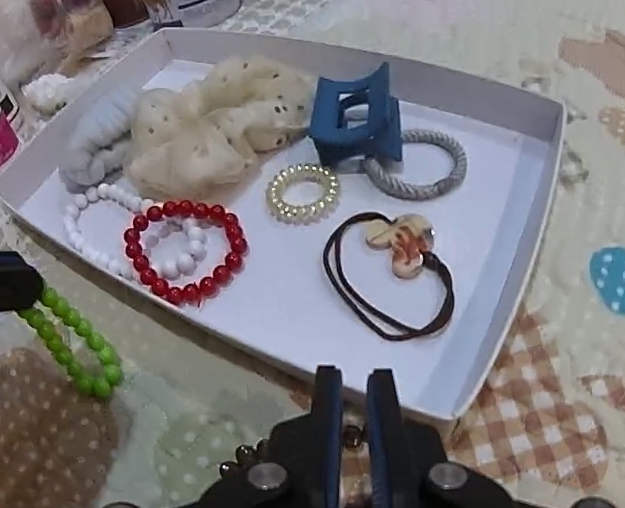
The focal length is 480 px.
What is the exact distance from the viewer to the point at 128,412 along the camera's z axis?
21.2 centimetres

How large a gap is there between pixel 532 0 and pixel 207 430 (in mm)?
472

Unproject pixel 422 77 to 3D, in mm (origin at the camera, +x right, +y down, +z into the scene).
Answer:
(71, -116, 295)

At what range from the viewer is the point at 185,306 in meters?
0.241

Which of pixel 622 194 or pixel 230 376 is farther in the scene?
pixel 622 194

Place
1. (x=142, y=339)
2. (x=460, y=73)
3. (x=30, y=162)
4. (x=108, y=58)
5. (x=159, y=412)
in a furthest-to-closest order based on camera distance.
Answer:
1. (x=108, y=58)
2. (x=30, y=162)
3. (x=460, y=73)
4. (x=142, y=339)
5. (x=159, y=412)

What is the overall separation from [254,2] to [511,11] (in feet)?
0.860

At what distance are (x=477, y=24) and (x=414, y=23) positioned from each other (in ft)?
0.185

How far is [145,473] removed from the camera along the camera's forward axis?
193mm

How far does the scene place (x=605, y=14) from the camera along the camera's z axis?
37.5 cm

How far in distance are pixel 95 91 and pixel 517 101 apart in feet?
1.038

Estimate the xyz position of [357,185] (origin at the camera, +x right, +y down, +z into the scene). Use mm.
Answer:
(26, -39, 270)

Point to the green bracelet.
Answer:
(80,342)

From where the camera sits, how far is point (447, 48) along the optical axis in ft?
1.152

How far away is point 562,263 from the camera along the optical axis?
8.82 inches

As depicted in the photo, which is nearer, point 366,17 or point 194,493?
point 194,493

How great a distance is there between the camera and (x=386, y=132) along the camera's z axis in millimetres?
260

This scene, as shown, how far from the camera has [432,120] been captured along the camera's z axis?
0.298 m
